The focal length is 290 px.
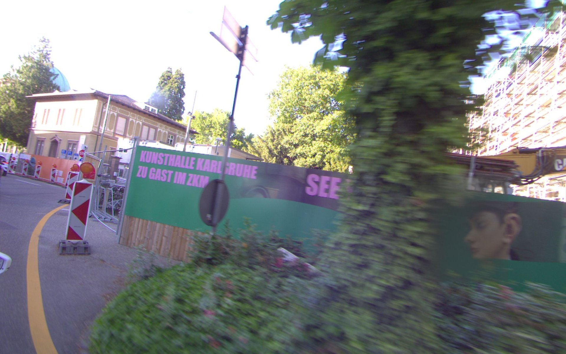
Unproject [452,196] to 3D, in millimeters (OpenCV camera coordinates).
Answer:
(1090, 70, 1882)

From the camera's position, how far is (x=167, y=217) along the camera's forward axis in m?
5.79

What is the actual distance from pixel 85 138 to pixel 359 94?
41.9m

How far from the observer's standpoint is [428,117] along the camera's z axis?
6.62 feet

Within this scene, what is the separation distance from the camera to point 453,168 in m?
2.02

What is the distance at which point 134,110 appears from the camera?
39.5m

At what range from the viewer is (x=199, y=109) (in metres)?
71.3

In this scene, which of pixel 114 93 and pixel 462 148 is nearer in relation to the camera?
pixel 462 148

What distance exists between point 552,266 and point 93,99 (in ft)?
143

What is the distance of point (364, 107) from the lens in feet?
7.05

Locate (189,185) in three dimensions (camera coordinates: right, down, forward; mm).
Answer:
(-1865, 5, 5743)

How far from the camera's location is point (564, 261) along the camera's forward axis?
4.00 metres

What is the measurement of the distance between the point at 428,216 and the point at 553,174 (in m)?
9.25

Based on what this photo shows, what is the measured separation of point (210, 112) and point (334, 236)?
2562 inches

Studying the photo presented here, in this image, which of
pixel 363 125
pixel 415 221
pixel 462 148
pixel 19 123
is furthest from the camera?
pixel 19 123

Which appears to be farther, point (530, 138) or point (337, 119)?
point (530, 138)

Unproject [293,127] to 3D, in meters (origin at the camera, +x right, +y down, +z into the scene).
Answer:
(1.15, -6.89, 36.46)

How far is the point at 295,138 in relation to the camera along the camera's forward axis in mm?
35092

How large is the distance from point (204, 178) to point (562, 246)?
227 inches

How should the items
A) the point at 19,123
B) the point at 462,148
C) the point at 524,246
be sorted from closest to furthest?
the point at 462,148 → the point at 524,246 → the point at 19,123

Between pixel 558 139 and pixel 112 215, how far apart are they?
3058 centimetres

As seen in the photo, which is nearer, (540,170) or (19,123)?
(540,170)

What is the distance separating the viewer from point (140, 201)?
604 cm
